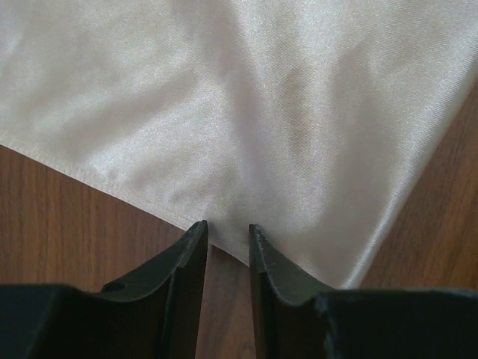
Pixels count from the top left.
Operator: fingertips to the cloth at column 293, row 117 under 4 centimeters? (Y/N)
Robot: N
